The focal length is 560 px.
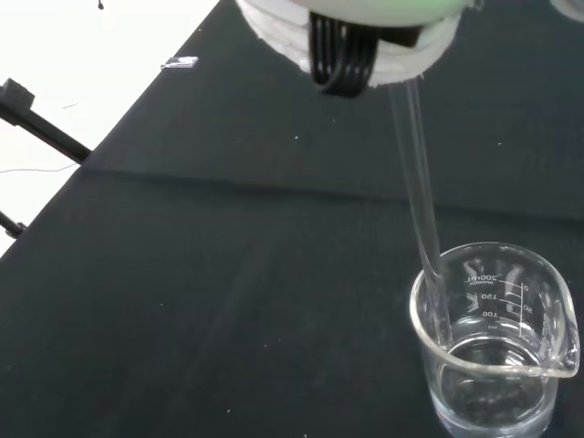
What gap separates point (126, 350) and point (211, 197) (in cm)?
15.2

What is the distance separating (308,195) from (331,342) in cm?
14.1

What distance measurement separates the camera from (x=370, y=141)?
488 mm

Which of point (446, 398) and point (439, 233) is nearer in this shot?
point (446, 398)

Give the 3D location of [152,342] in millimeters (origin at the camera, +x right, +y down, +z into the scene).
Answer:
(-102, 88, 402)

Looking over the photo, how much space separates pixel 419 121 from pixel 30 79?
250.0 centimetres

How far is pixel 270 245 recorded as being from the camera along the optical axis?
1.431 feet

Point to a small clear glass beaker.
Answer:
(493,342)

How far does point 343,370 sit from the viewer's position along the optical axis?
35.0 cm

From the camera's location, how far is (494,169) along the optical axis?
43.0 centimetres

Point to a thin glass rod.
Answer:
[417,192]

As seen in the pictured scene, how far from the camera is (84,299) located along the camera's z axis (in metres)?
0.448

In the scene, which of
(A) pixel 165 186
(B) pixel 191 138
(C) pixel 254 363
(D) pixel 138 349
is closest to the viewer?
(C) pixel 254 363

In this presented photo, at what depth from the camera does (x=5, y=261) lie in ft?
1.660

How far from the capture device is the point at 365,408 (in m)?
0.330

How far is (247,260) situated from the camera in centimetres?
43.1

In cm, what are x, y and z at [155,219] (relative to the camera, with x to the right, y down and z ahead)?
(-12.2, 0.0, 49.2)

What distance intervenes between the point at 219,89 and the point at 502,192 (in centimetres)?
33.0

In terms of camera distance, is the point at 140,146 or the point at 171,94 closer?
the point at 140,146
